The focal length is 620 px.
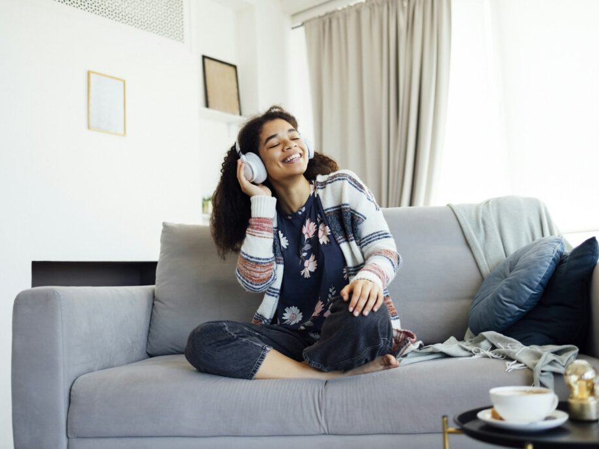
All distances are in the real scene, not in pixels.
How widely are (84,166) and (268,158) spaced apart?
54.0 inches

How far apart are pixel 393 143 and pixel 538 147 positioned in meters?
0.86

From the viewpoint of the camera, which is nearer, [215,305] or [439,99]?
[215,305]

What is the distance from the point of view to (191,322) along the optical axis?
202cm

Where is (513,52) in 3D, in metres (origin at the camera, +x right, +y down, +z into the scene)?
(1.21, -0.97, 3.51)

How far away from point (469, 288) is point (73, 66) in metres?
2.11

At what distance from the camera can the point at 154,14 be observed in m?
3.41

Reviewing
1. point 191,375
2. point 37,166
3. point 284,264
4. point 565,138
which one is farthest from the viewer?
point 565,138

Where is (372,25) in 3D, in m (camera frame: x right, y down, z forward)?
(0.46, -1.27, 3.97)

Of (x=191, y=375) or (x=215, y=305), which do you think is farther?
(x=215, y=305)

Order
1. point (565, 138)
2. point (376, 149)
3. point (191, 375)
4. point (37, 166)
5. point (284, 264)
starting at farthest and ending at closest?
point (376, 149) > point (565, 138) > point (37, 166) > point (284, 264) > point (191, 375)

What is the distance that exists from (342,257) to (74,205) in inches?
62.5

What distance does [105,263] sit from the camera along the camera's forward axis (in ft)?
10.7

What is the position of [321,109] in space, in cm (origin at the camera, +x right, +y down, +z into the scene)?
(15, -78, 422)

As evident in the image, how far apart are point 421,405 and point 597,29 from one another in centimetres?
255

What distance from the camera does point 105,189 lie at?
304 centimetres

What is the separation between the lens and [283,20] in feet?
14.8

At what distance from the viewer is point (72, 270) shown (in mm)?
3130

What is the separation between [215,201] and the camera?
6.86 ft

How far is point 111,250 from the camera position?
3027 mm

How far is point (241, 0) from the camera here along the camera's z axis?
4.23m

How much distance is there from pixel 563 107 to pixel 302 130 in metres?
1.88

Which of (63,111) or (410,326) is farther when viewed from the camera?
(63,111)
